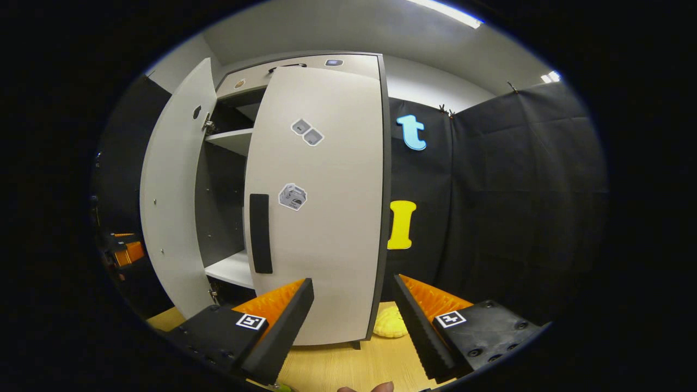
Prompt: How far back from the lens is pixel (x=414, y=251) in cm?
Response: 100.6 centimeters

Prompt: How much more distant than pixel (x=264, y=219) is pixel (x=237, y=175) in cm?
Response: 28.1 centimeters

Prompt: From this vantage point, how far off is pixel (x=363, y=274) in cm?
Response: 34.2 centimeters

